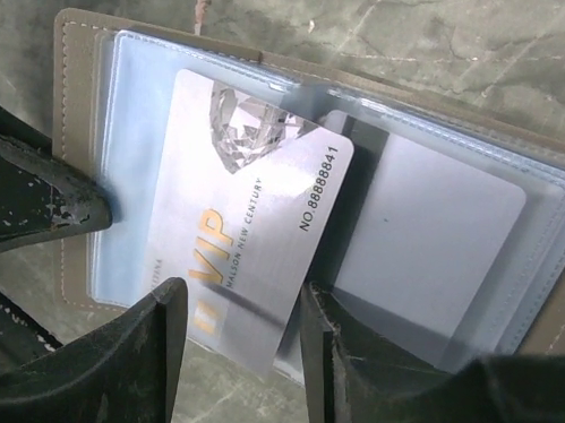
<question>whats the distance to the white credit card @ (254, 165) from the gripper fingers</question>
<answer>Distance from the claw tips to the white credit card @ (254, 165) is estimated at 0.04m.</answer>
